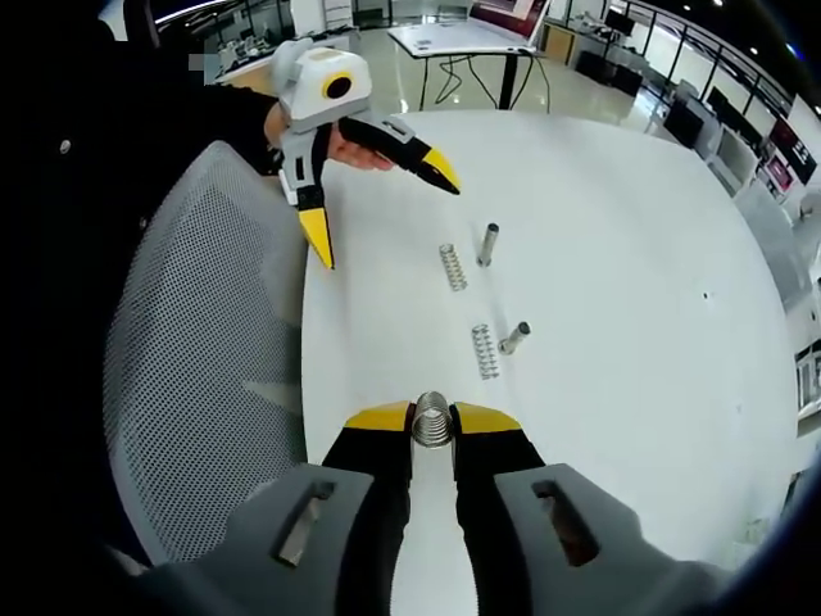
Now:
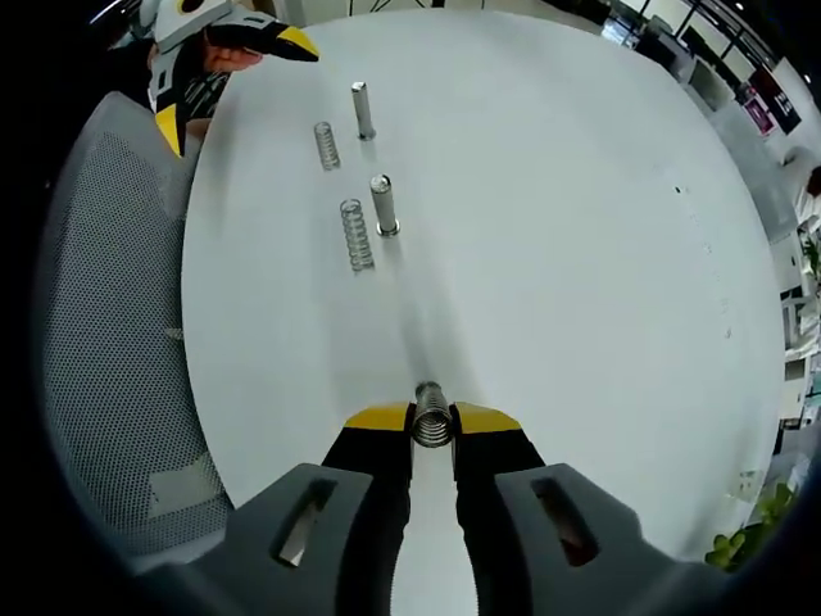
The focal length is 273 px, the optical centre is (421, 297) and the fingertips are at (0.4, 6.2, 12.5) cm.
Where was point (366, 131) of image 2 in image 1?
[484, 259]
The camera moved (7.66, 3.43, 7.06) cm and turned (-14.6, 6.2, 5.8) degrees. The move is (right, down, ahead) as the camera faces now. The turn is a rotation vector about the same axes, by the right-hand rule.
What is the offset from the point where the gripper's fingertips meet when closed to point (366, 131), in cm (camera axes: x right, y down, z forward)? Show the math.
In image 1: (484, 259)
Lens distortion: too large to triangulate
Depth by eye ≈ 21.1 cm
Right of the camera ≈ -5.0 cm
Down from the camera ≈ -15.0 cm
Offset = (right, down, depth) − fingertips = (-5.0, -15.0, 21.1) − (0.4, 6.2, 12.5) = (-5.4, -21.2, 8.6) cm
If I closed now, would that point be between the fingertips? no
